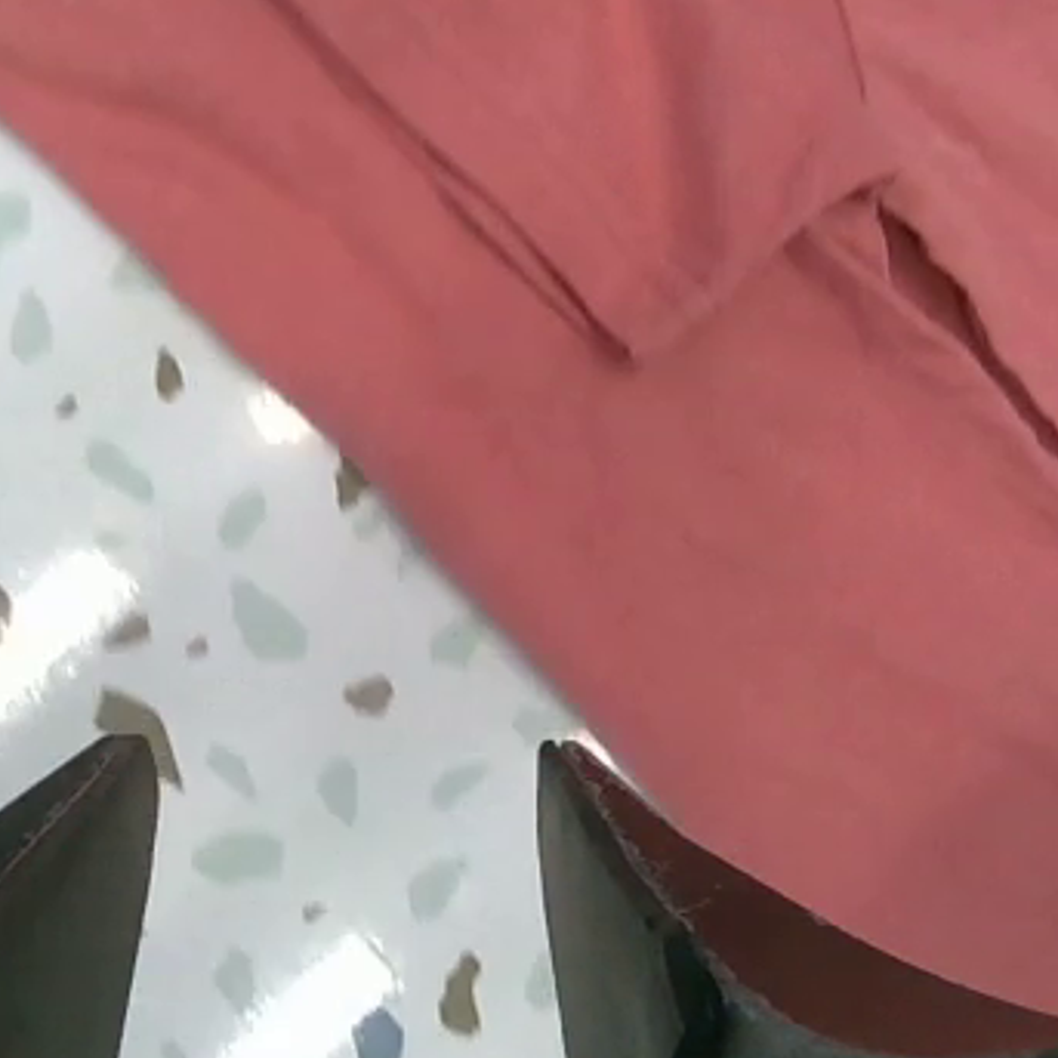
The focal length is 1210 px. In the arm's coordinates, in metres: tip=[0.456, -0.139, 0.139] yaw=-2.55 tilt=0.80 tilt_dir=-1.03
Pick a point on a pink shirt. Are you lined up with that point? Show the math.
Pink shirt: at (883, 371)
Going straight down, the gripper lands at: (337, 649)
Error right in the image ≈ 0.128 m
Error up in the image ≈ 0.065 m
Image right, in the arm's axes = (cos(yaw), sin(yaw)) = (cos(-2.55), sin(-2.55)) = (-0.830, -0.558)
Image up, in the arm's axes = (-sin(yaw), cos(yaw)) = (0.558, -0.830)
Move = error right · image right + error up · image up = 0.128 · (-0.830, -0.558) + 0.065 · (0.558, -0.830) = (-0.070, -0.125) m
Goal = tip + move = (0.456, -0.139) + (-0.070, -0.125) = (0.386, -0.264) m
Distance to move = √((-0.070)² + (-0.125)²) = 0.143 m
Lined up (within 0.02 m)? 0.143 ≥ 0.02, so no
